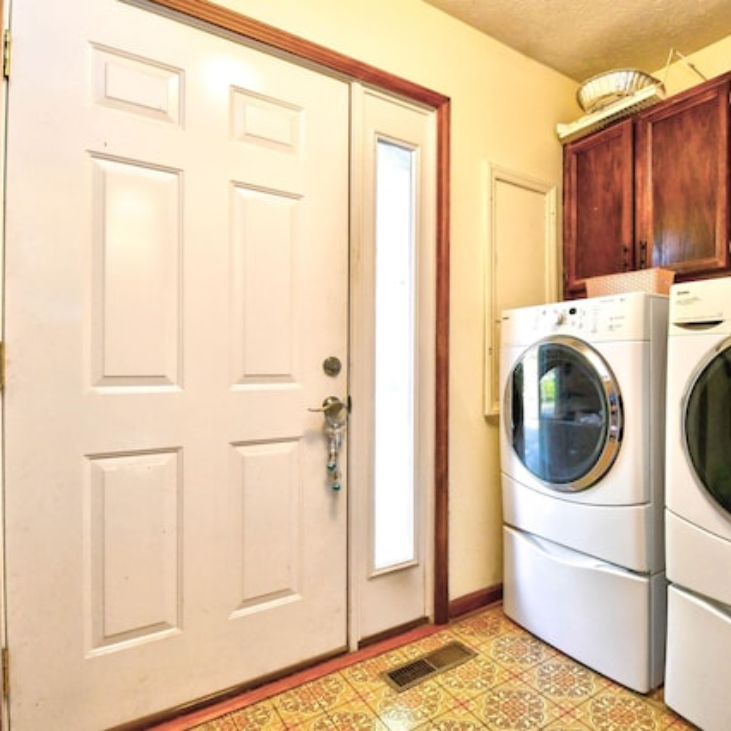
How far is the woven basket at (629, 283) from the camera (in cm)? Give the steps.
Edge pixels: (584, 283), (674, 280)
Actual size ~ 32.6 cm
Size in pixels = sqrt((674 - 584)**2 + (283 - 280)**2) = 90 px
Focal length ~ 490 px
Distance from the camera = focal length * actual size / size in pixels = 490 * 32.6 / 90 = 177.5 cm
